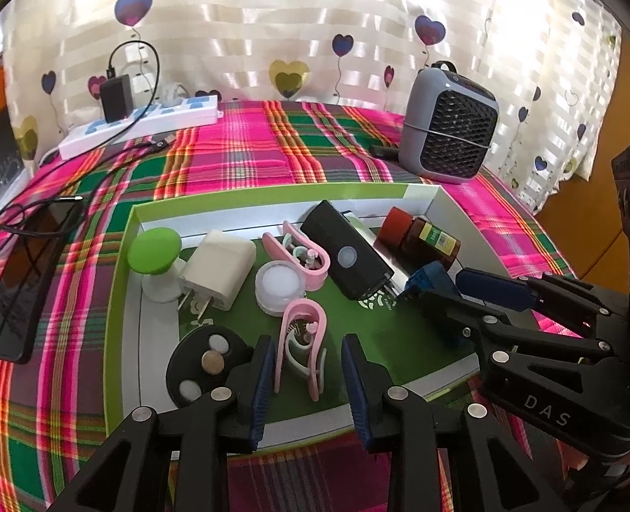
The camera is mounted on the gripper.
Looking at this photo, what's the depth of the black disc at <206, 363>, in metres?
About 0.095 metres.
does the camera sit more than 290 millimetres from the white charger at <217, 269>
Nope.
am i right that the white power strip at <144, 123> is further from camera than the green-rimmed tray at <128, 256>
Yep.
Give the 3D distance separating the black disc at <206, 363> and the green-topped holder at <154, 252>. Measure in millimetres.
About 68 millimetres.
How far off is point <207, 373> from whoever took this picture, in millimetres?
About 96 millimetres.
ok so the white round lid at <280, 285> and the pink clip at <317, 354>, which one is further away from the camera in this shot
The white round lid.
